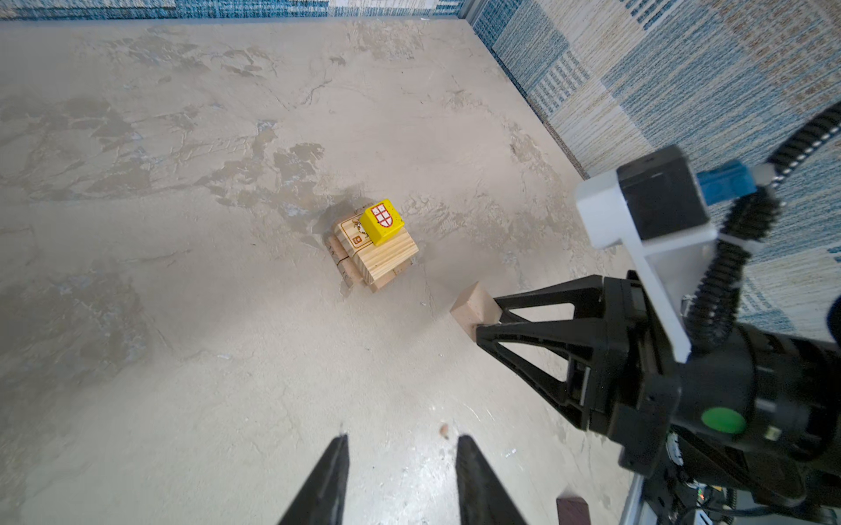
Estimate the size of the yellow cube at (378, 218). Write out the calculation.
Physical span ≈ 3.2 cm
Endpoints: (370, 207), (392, 237)
Span in pixels = √((392 − 370)² + (237 − 207)²) = 37 px
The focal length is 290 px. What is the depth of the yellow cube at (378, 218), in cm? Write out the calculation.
Depth = focal length × physical span / span in pixels = 290 × 3.2 / 37 = 25.1 cm
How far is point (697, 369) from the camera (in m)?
0.147
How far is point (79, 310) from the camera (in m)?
0.207
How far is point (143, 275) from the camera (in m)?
0.230
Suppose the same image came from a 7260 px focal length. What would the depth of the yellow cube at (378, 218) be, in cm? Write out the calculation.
Depth = focal length × physical span / span in pixels = 7260 × 3.2 / 37 = 627.9 cm
